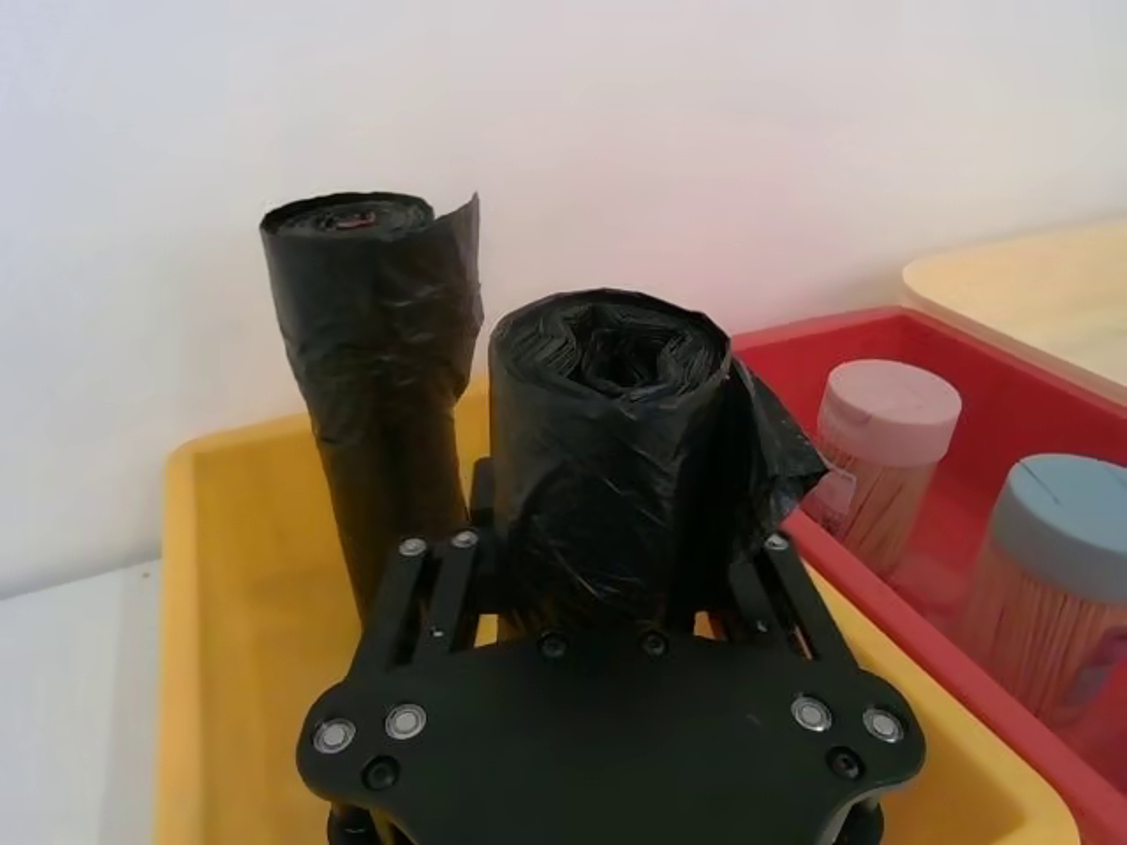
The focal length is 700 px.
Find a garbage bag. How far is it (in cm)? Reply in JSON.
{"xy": [652, 462], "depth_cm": 11.7}
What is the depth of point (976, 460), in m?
0.36
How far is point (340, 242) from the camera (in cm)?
18.0
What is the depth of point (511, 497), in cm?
13.5
